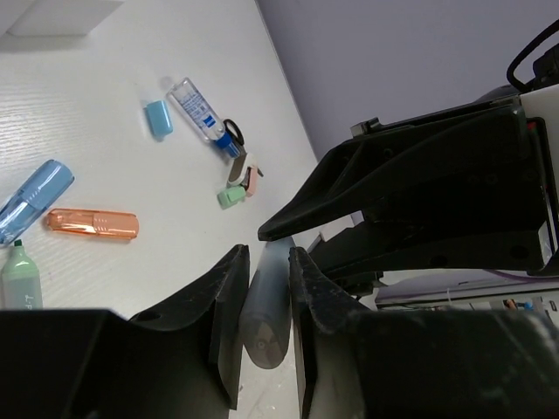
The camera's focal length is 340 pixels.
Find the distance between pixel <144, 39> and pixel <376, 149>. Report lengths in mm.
398 mm
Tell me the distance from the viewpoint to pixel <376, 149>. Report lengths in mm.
178 mm
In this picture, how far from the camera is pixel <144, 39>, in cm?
44.0 cm
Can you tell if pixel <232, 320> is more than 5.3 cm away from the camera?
yes
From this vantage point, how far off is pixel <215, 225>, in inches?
18.7 in
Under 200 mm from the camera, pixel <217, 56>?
no
